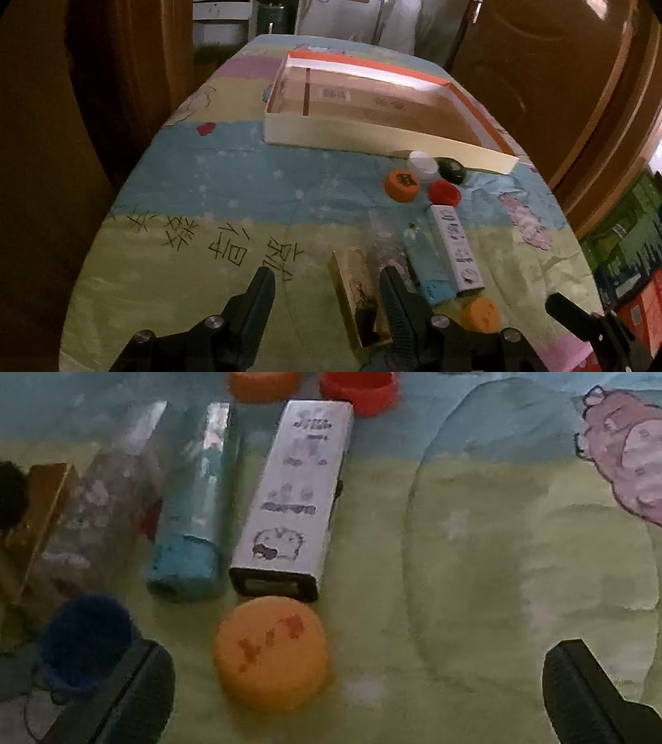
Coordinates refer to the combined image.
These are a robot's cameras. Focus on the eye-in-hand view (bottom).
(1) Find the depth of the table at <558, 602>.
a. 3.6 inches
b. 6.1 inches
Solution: b.
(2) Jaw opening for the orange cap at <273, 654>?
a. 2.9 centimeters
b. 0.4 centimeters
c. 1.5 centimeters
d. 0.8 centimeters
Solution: a.
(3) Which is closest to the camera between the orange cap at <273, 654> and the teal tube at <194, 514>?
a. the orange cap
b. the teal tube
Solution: a.
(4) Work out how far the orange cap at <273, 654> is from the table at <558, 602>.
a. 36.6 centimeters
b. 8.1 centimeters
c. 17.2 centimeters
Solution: b.
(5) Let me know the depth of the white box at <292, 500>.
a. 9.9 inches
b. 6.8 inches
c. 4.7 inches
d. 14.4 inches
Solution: b.
